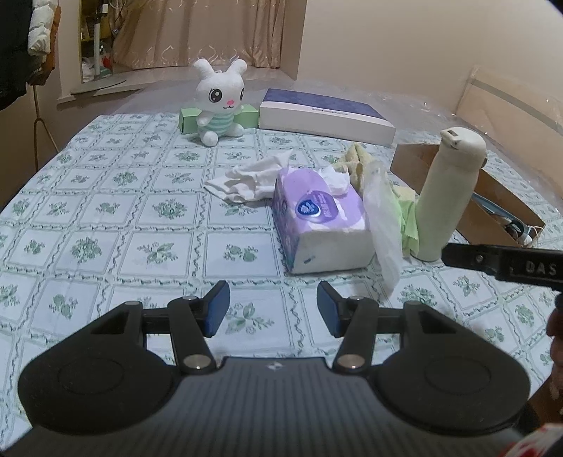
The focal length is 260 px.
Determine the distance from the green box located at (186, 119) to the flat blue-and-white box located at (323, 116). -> approx 32.5 cm
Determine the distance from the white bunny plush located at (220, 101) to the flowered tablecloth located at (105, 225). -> approx 31.7 cm
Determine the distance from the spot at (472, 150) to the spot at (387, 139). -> approx 41.4 cm
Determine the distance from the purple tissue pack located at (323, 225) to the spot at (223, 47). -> approx 201.6 cm
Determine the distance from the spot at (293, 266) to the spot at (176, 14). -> approx 213.8 cm
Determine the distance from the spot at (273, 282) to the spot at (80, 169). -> approx 42.4 cm
